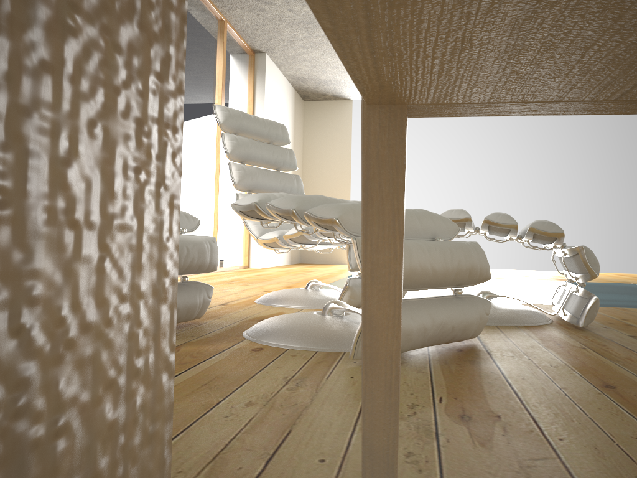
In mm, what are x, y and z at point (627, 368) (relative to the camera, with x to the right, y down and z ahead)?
(750, 353, 1336)

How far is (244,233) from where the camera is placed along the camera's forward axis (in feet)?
20.0

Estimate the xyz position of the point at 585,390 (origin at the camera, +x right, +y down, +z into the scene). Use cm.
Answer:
(54, 34, 111)

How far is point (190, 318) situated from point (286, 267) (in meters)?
4.91

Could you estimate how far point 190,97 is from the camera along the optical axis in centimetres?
461

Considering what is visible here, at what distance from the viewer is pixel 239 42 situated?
5824 mm

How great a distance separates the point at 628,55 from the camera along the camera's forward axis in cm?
30

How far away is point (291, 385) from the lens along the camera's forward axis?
1.09 m

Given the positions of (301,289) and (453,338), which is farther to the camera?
(301,289)

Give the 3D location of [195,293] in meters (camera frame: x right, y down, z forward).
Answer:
(-0.40, 0.23, 1.80)

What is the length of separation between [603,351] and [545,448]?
3.00ft

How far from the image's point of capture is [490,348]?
1560 millimetres

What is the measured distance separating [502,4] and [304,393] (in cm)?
90

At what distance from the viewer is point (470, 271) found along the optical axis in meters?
1.53

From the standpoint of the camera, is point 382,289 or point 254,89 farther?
point 254,89

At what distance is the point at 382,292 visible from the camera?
0.43 meters

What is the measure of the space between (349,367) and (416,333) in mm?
196

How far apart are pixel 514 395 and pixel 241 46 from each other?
542 centimetres

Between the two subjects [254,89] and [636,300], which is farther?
[254,89]

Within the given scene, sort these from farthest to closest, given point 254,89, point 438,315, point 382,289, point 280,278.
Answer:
1. point 254,89
2. point 280,278
3. point 438,315
4. point 382,289

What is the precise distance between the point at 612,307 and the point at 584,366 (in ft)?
5.47

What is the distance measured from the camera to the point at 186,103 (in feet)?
14.9

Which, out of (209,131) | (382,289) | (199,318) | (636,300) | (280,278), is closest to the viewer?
(382,289)
